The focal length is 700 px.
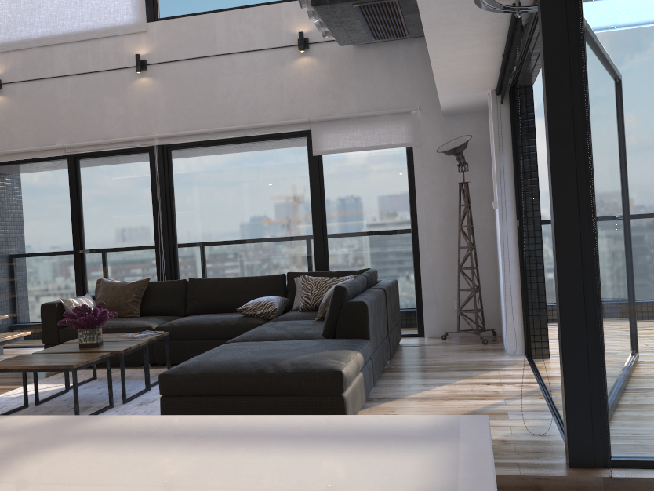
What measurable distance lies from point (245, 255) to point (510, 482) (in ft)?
14.7

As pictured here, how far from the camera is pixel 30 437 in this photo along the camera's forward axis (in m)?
1.14

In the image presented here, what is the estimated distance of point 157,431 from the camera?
1.14m

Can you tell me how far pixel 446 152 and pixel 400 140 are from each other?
593mm

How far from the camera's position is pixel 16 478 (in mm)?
938

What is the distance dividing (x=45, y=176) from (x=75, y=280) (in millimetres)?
1167

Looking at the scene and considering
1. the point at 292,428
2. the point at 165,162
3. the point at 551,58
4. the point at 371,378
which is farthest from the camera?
the point at 165,162

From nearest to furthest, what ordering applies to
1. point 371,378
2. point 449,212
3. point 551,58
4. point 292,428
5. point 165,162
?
point 292,428
point 551,58
point 371,378
point 449,212
point 165,162

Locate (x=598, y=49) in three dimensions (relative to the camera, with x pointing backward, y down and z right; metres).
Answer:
(-2.86, -0.80, 1.10)

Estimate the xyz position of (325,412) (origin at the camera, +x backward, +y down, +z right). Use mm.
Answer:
(-3460, 827, -7)

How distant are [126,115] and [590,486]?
5.78 metres

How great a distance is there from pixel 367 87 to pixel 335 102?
1.10ft

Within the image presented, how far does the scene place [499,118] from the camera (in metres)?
5.41

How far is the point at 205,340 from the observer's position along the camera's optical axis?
5693 mm

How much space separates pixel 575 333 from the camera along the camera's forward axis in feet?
9.42

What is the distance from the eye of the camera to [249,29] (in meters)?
6.81

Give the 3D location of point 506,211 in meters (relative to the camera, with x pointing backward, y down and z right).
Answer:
(-5.42, -0.26, 1.38)

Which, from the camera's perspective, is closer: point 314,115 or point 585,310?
point 585,310

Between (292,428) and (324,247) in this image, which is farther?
(324,247)

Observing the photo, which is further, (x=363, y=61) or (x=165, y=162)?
(x=165, y=162)

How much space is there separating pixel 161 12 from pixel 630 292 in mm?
5728

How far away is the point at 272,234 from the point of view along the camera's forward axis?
6.90 metres

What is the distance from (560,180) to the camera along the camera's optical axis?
287 cm
